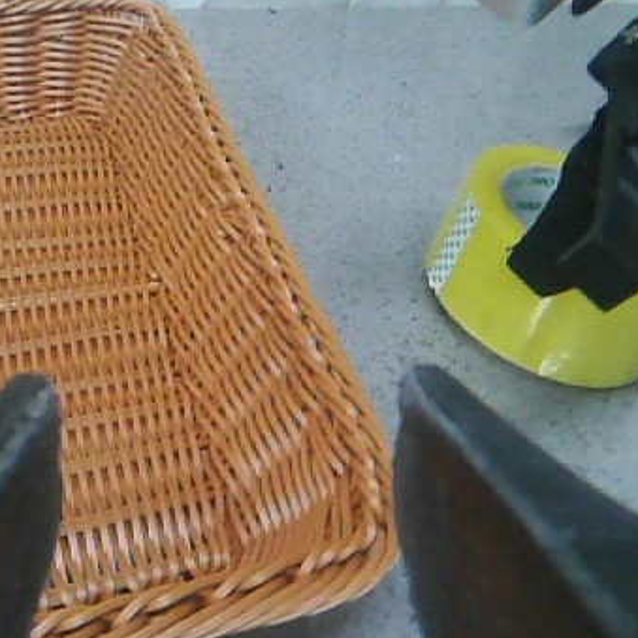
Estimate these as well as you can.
Query: Give the horizontal offset in the image from the fingertips to the yellow tape roll @ (561, 337). A rough figure will do.
Result: With respect to the gripper tips, the lateral displacement of the yellow tape roll @ (561, 337) is 0.14 m to the right.
Query: Give the along-axis distance from the fingertip plane to the yellow tape roll @ (561, 337). A rough figure will do.
Result: Measured along the approach axis, the fingertips are short of the yellow tape roll @ (561, 337) by 0.23 m.
